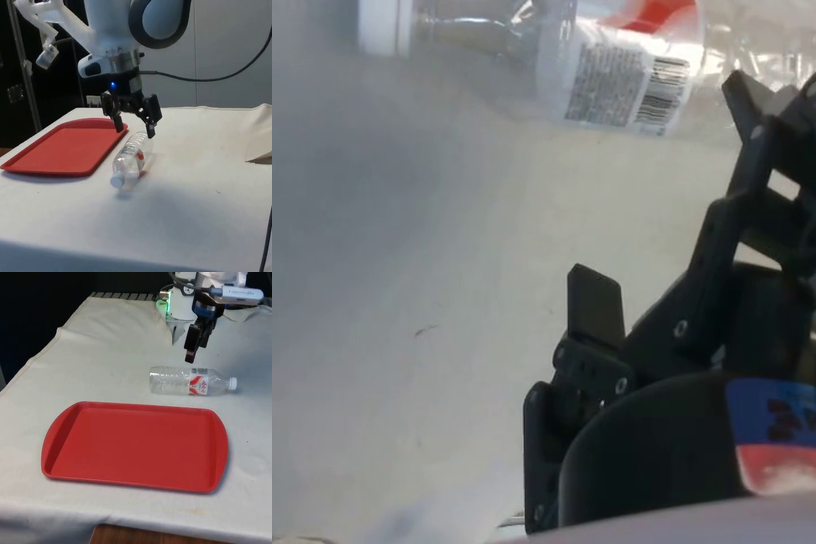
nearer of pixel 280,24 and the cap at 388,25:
The cap at 388,25.
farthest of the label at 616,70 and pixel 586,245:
Pixel 586,245.
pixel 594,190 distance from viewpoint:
371 millimeters.
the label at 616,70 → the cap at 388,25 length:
82 millimeters.
